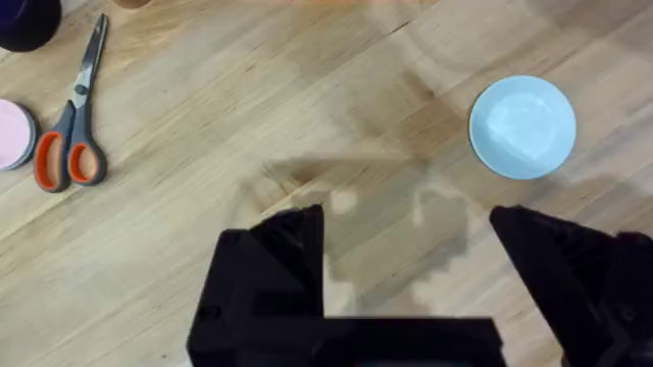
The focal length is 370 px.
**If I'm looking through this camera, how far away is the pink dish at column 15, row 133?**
41.8 centimetres

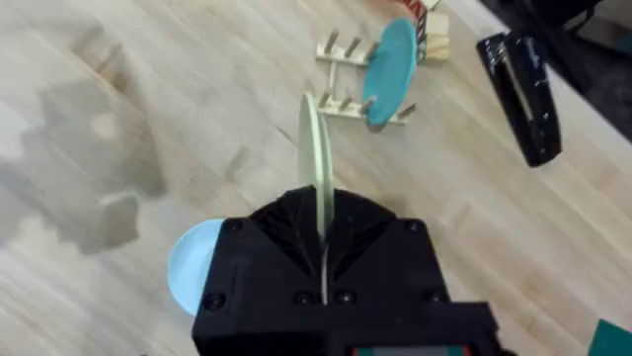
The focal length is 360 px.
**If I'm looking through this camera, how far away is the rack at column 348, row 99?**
41.1 centimetres

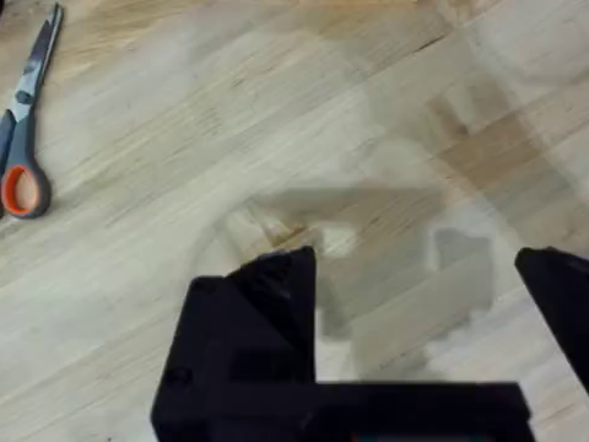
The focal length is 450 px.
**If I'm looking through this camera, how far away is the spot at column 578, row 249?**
38.2 centimetres

